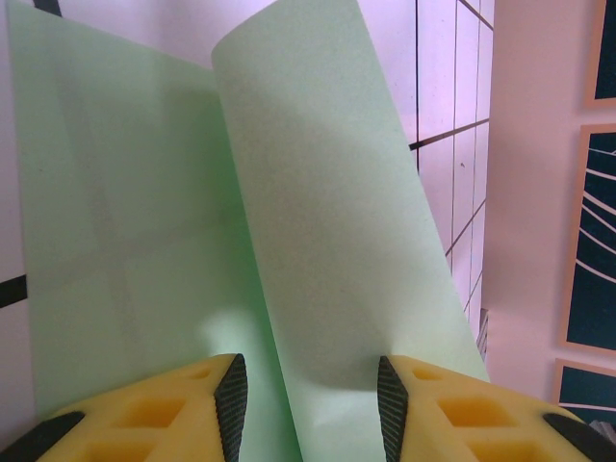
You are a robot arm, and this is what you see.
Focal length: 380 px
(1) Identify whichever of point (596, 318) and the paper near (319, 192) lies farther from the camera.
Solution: point (596, 318)
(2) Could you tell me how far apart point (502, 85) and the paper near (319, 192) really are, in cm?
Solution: 54.1 cm
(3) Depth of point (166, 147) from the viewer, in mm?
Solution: 83 mm
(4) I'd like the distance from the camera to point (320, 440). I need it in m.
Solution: 0.103 m
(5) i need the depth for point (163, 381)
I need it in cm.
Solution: 7.5 cm
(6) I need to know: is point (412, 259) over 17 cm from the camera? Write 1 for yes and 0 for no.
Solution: 0
